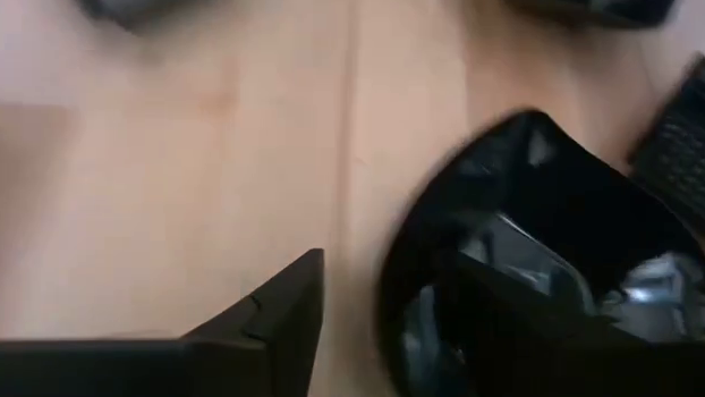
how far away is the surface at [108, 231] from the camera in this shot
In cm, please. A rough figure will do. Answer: 11 centimetres
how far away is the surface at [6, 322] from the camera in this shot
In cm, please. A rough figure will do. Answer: 10 centimetres
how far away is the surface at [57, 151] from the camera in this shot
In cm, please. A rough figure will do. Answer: 12 centimetres
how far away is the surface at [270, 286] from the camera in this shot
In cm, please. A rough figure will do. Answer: 8 centimetres
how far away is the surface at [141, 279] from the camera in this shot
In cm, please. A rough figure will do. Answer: 11 centimetres
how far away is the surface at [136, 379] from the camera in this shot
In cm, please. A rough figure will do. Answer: 4 centimetres
